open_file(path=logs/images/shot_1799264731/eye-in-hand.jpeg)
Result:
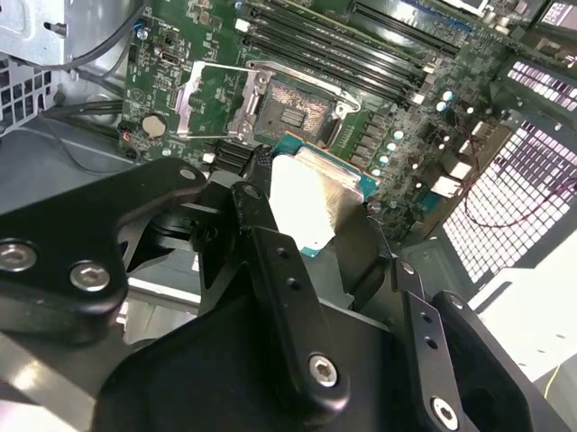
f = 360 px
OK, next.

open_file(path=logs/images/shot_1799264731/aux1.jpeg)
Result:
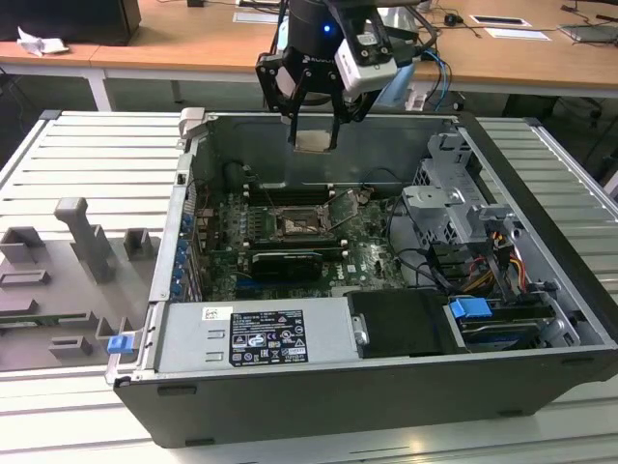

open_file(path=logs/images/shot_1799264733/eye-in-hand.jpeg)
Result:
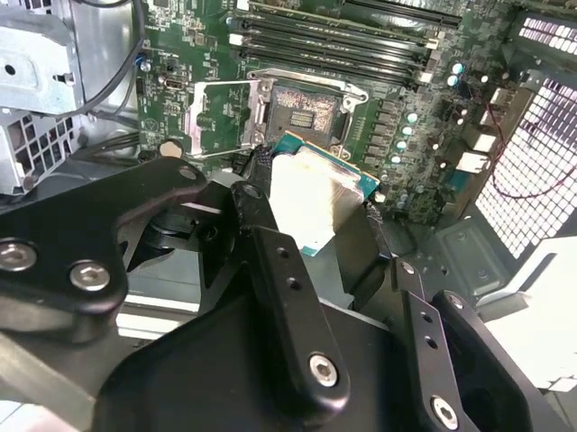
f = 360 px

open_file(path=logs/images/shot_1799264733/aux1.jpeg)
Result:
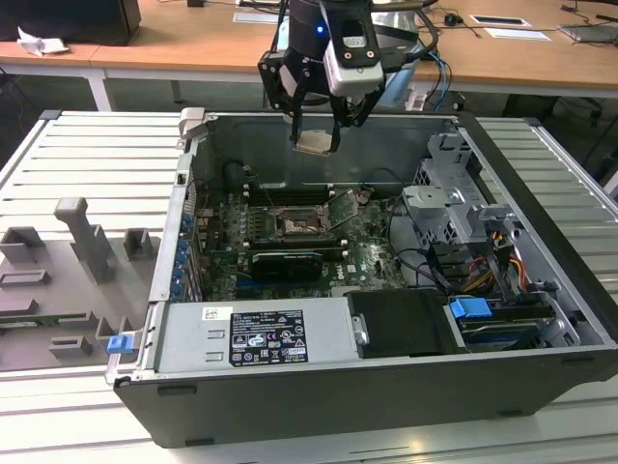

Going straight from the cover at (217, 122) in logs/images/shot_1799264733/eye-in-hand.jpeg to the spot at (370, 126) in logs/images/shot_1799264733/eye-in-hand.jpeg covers 13.6 centimeters.
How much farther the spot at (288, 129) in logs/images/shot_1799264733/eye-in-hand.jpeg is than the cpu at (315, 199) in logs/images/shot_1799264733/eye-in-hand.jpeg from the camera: 16.8 centimeters.
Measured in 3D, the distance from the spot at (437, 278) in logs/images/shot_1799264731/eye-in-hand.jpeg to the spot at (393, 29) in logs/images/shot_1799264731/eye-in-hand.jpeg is 20.1 centimeters.
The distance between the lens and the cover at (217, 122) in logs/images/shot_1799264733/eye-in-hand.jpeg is 31.7 centimeters.
